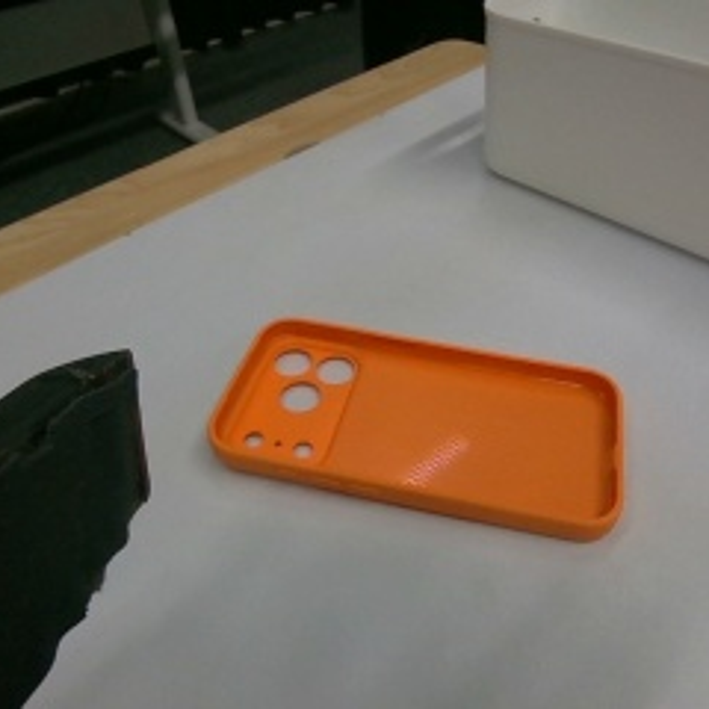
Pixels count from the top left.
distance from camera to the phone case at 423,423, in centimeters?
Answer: 25.5
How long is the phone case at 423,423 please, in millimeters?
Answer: 155
